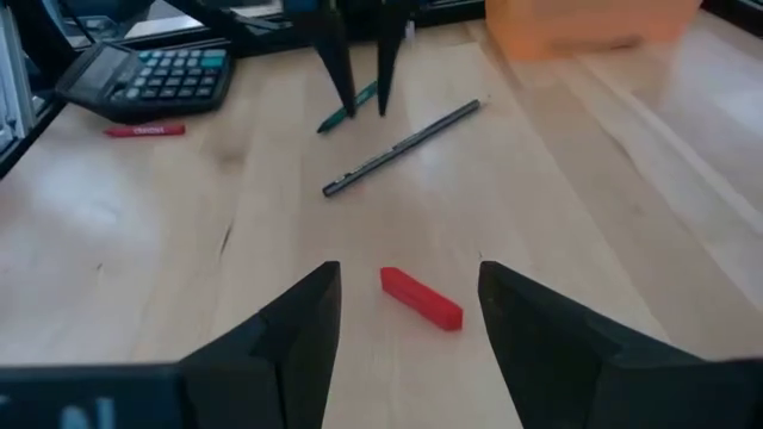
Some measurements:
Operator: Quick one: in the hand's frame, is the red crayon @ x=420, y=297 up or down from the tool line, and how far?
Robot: Move 2.3 inches down.
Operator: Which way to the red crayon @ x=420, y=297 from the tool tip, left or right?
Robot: Right, judging by the image.
